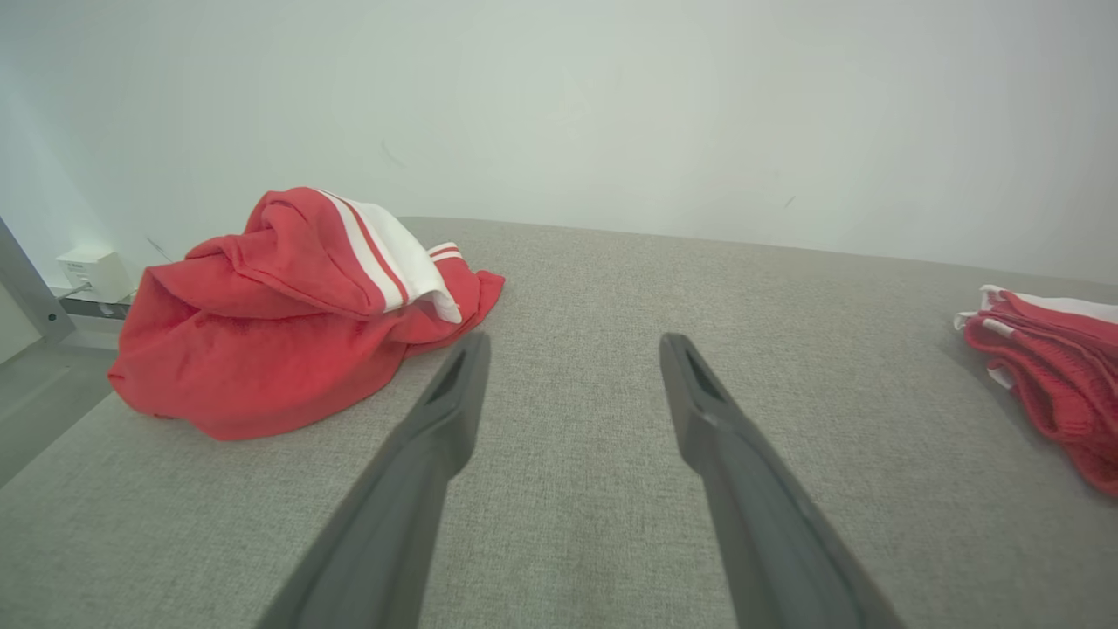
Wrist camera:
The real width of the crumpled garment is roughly 10 centimeters.
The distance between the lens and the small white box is 73 centimeters.
